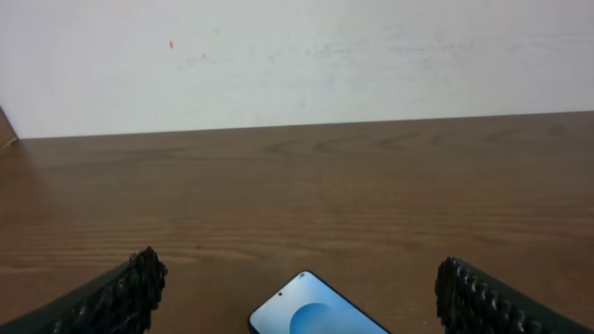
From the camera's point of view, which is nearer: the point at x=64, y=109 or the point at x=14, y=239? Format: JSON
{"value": "point at x=14, y=239"}
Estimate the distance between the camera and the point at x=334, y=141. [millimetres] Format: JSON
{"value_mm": 548}
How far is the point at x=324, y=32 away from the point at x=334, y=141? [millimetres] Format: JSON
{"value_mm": 192}
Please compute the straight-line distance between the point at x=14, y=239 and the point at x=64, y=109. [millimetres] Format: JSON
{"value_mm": 316}
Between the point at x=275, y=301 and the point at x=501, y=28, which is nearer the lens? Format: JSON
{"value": "point at x=275, y=301"}
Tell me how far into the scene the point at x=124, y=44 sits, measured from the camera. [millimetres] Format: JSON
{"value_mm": 519}
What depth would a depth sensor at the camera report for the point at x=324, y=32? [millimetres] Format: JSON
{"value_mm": 531}
